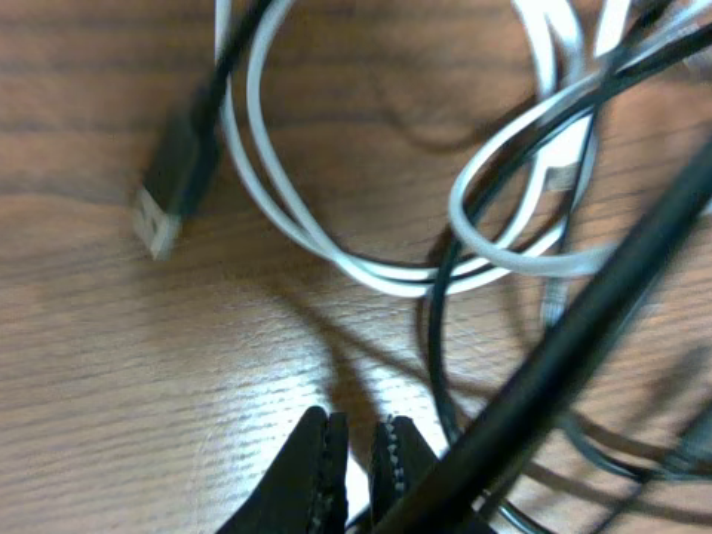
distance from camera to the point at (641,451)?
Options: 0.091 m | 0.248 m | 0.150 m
0.150 m
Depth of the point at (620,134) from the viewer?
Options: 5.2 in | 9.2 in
5.2 in
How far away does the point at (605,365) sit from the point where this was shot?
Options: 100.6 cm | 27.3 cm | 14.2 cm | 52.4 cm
14.2 cm
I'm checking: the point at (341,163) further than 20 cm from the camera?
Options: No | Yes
No
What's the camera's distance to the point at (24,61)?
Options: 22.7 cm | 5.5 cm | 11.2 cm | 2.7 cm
11.2 cm
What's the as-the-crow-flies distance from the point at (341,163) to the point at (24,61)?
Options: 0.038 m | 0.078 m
0.078 m
